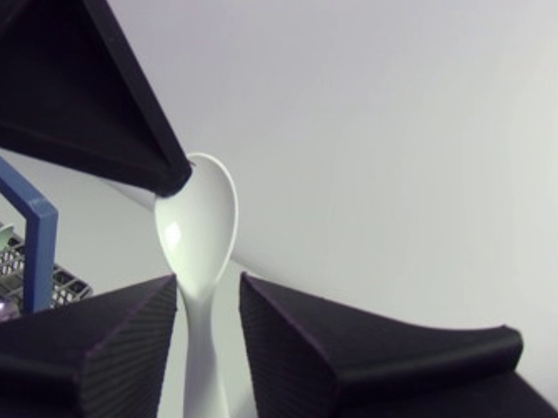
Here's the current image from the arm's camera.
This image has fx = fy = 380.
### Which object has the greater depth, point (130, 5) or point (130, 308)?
point (130, 5)

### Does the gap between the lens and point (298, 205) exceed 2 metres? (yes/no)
no

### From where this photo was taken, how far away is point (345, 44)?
0.610 metres

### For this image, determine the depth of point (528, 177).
0.566 metres

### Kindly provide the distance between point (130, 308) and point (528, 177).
0.694 metres

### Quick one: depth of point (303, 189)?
0.675 metres

